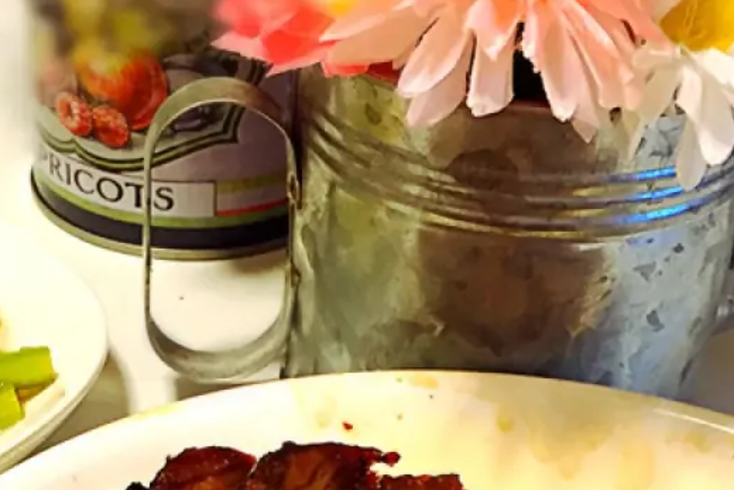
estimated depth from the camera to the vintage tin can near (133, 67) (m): 0.550
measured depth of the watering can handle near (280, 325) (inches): 23.3
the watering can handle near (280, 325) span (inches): 2.9
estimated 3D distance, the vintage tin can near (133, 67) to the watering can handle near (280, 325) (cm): 7.9
